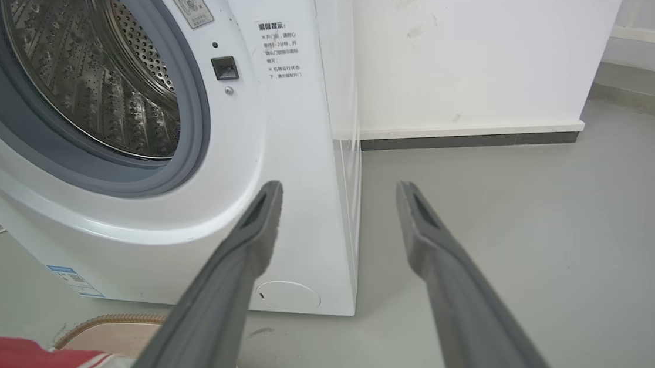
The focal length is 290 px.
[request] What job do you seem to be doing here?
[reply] Probably loading or unloading laundry
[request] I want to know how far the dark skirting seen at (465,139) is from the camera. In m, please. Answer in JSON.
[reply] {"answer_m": 0.926}
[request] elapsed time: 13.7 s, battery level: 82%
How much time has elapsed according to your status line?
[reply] 13.7 s
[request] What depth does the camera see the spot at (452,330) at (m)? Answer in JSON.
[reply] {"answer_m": 0.066}
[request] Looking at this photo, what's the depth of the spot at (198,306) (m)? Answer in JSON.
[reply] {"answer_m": 0.065}
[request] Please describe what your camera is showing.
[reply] A white front-loading washing machine with its drum open stands on a grey floor by a white wall, with part of a basket and some red fabric at the lower left and two grey gripper fingers in front.
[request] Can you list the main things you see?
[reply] Washing machine, basket, red fabric, wall, floor, gripper fingers
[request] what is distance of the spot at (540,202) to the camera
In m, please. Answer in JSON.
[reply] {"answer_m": 0.721}
